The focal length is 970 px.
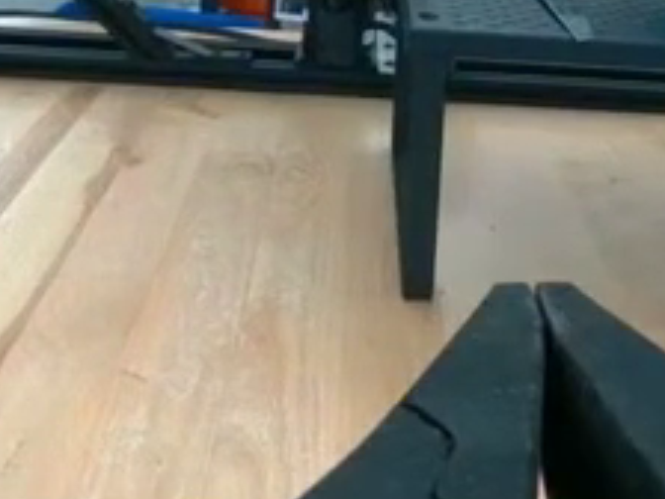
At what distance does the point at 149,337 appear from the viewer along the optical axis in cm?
44.5

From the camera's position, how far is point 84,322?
0.452 metres

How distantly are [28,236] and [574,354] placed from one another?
0.475 meters

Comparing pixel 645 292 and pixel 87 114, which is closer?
pixel 645 292

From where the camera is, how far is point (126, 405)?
40.0 centimetres

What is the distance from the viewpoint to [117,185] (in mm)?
586

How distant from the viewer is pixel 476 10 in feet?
1.476

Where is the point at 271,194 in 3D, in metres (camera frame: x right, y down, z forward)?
(-0.035, -0.034, 0.582)

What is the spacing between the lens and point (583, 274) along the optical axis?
0.507 meters

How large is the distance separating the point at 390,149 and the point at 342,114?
0.253ft

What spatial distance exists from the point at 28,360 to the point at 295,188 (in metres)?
0.215

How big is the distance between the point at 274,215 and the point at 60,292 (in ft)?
0.434

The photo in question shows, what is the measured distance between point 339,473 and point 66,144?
23.73 inches

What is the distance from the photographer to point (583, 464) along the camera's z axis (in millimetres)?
80

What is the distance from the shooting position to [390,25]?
75.0 cm

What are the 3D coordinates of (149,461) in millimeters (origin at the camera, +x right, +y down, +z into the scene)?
(-65, 77, 369)

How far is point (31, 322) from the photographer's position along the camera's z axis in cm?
45.1

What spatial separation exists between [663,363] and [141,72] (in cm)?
70.5

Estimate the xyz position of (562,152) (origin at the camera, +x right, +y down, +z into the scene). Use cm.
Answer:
(16.5, -6.9, 66.8)
